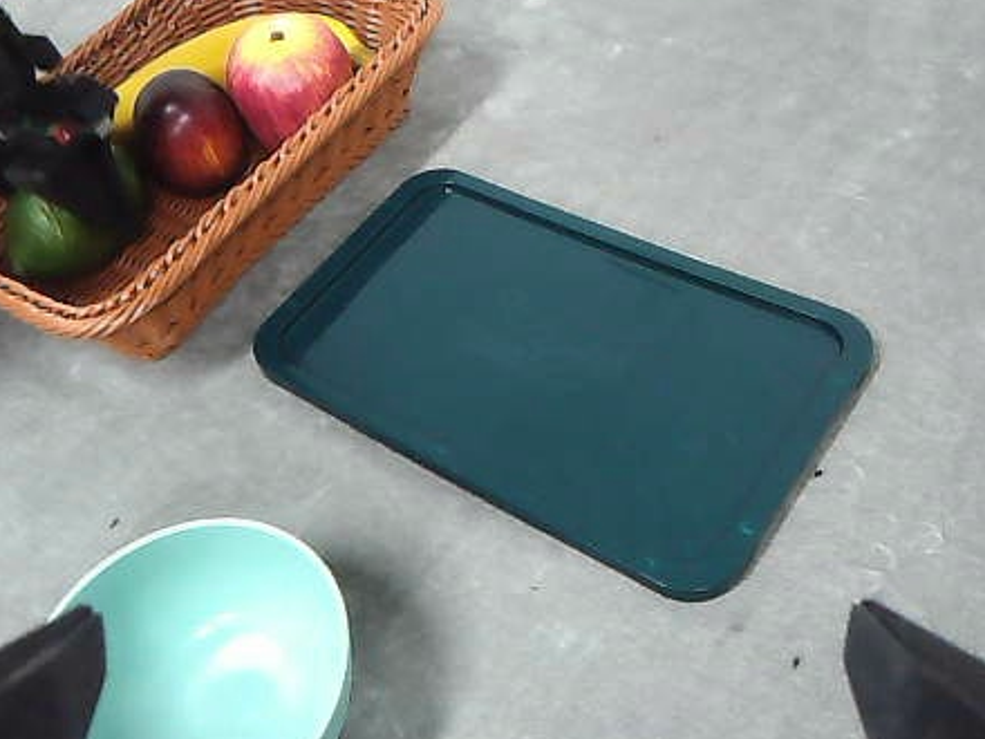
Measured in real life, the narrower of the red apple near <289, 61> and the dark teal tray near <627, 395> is the red apple.
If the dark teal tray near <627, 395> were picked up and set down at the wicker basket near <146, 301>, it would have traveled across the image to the left.
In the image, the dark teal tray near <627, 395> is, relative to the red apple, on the right.
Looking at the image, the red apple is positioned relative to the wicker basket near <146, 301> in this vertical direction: up.
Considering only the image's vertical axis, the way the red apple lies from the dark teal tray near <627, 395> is up.
